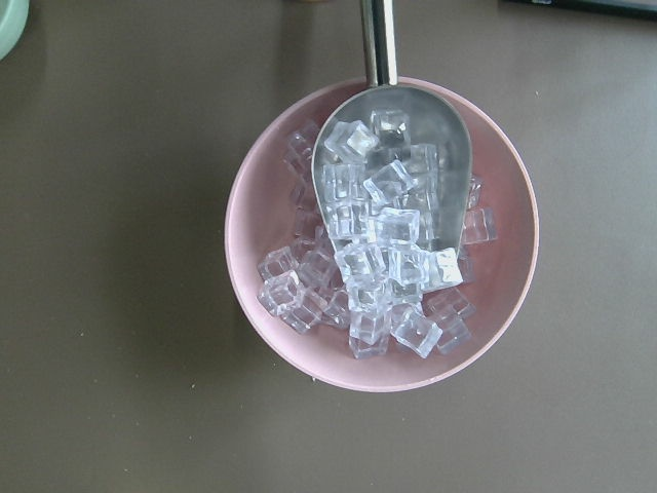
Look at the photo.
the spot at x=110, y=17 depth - 36.9 centimetres
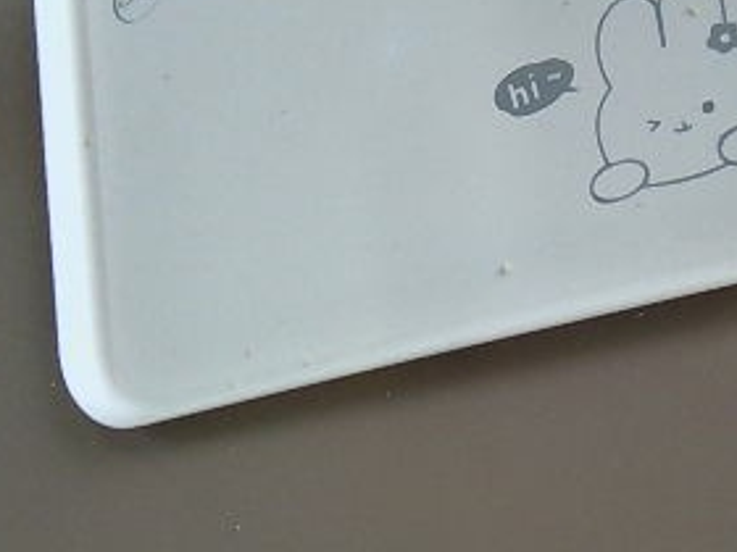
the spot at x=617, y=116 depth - 37.0 centimetres
